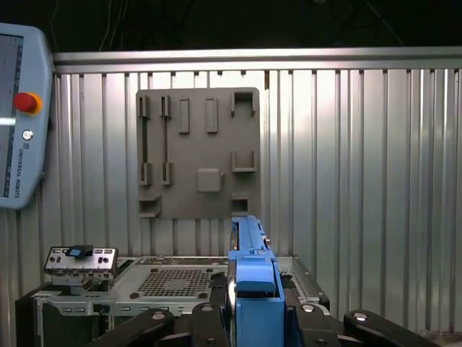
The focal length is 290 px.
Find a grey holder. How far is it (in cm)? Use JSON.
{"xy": [199, 134], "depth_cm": 47.6}
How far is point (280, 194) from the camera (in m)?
0.487
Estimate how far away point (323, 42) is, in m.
1.291
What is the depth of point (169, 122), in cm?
47.7
